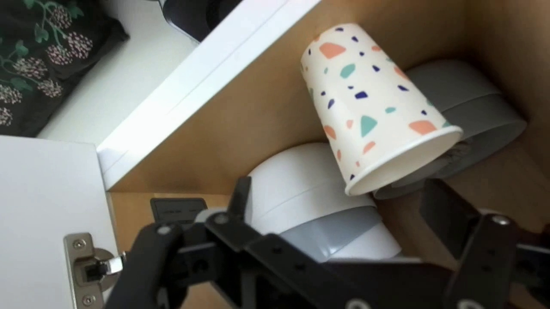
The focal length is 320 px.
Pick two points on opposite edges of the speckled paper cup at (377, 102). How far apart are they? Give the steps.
Physical size ≈ 12.2 cm
Edges: (342, 24), (409, 173)
Size in the image = √((409 - 342)² + (173 - 24)²) = 163 px
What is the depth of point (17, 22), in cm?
88.1
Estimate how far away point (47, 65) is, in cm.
93.0
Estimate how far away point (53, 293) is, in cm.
23.3
